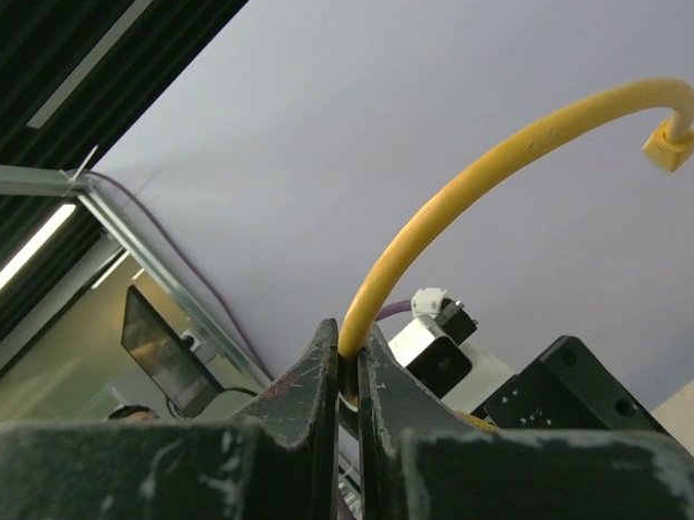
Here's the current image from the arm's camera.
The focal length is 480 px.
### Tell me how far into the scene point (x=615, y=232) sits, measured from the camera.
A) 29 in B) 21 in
A)

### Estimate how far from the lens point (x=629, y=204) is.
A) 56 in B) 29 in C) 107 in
B)

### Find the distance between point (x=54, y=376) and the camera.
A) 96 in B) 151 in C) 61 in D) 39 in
B)

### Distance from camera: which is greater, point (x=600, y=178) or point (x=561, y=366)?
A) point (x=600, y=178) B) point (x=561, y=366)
A)

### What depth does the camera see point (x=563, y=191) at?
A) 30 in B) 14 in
A)

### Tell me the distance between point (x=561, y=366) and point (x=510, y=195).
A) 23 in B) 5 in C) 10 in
A)

